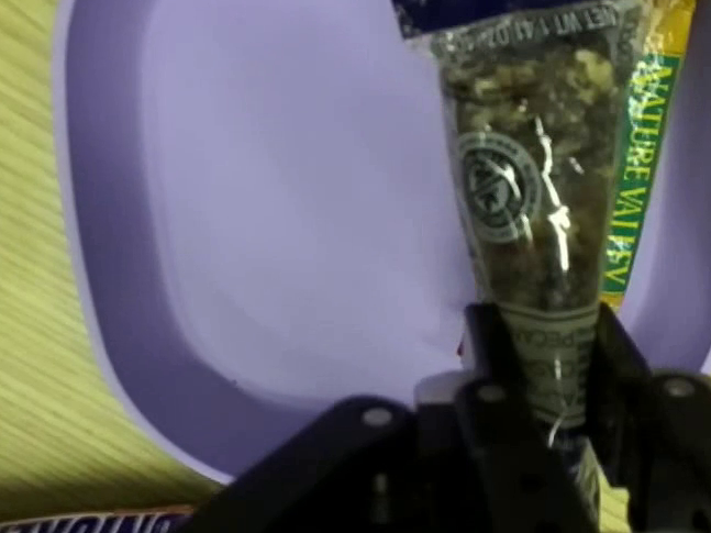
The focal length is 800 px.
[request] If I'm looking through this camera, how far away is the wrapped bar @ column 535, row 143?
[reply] approx. 14.0 centimetres
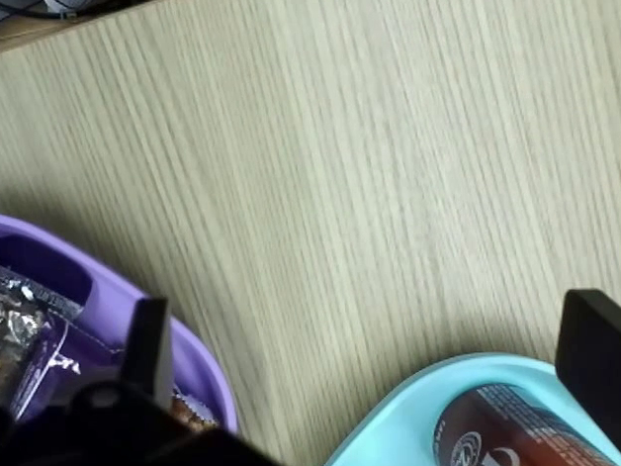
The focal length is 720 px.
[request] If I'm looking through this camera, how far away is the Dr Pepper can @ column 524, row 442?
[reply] approx. 28.6 centimetres
